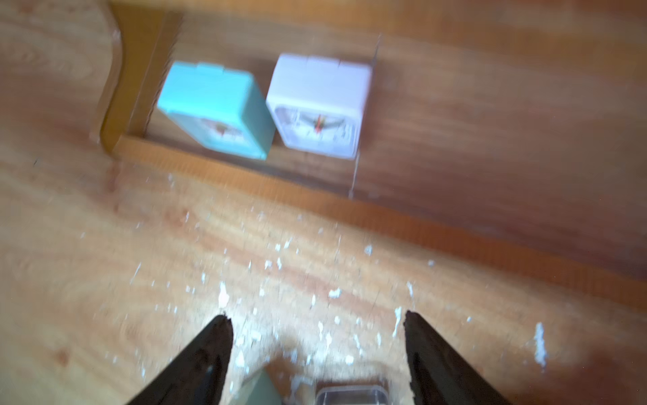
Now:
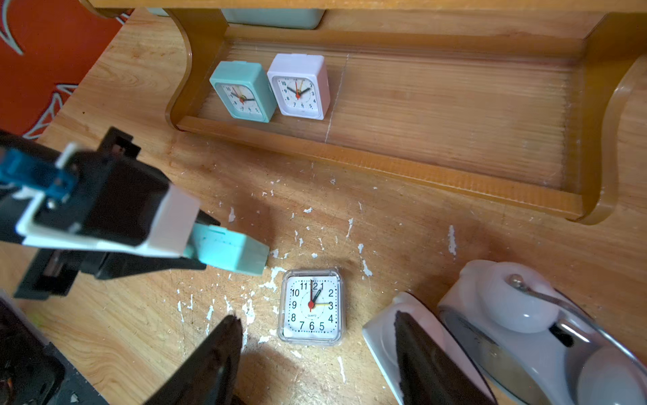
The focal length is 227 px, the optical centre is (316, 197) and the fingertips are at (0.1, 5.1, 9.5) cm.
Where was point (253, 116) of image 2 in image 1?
[239, 149]
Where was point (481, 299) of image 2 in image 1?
out of view
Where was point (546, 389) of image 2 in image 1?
out of view
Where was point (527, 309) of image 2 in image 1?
out of view
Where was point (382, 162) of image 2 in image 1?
[452, 240]
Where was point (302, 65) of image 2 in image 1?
[332, 88]
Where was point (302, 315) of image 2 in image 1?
out of view
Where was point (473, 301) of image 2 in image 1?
out of view
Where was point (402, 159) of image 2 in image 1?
[479, 233]
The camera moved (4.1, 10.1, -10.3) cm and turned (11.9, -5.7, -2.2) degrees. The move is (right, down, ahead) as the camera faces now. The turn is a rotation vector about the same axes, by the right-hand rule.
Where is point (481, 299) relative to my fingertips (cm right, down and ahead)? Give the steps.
Match in image 1: out of view, so can't triangulate
Depth by eye: about 13.7 cm
Right of the camera: about 10.0 cm
Down from the camera: about 5.8 cm
Offset = (right, down, depth) - fingertips = (10.0, 5.8, 13.7) - (0.1, 5.1, 9.5) = (9.9, 0.7, 4.2) cm
Would the fingertips close on that exact spot? no
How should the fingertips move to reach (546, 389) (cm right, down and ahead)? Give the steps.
Match in image 1: out of view, so can't triangulate
Depth by eye: about 11.7 cm
Right of the camera: about 11.9 cm
Down from the camera: about 9.2 cm
Offset = (right, down, depth) - fingertips = (11.9, 9.2, 11.7) - (0.1, 5.1, 9.5) = (11.8, 4.1, 2.2) cm
Would the fingertips close on that exact spot? no
